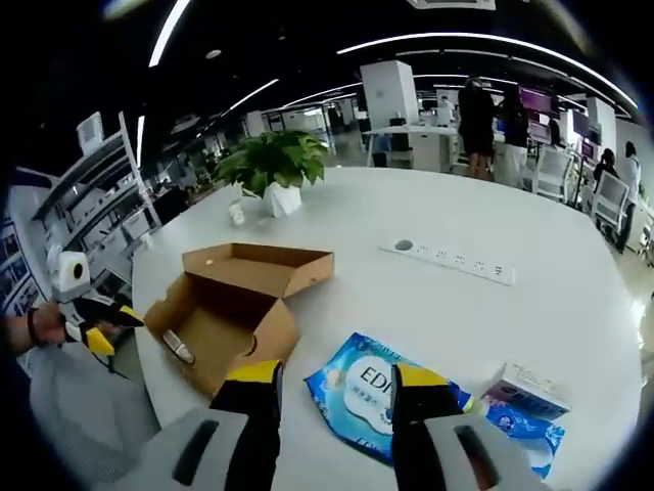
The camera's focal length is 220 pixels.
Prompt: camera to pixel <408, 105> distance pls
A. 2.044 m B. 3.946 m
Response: B.

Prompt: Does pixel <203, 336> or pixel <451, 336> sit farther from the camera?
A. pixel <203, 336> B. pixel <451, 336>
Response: A.

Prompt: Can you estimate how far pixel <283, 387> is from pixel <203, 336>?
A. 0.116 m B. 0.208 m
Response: B.

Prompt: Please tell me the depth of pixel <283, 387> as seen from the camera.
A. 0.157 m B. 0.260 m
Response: B.

